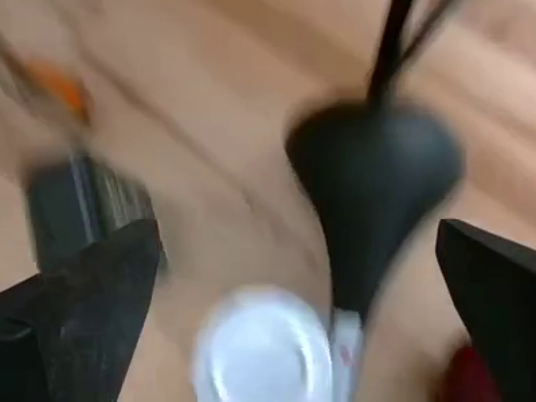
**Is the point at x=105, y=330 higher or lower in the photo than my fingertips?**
Lower.

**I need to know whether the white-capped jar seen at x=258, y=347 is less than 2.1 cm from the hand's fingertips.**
Nope.

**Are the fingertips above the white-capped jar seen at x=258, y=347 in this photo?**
Yep.

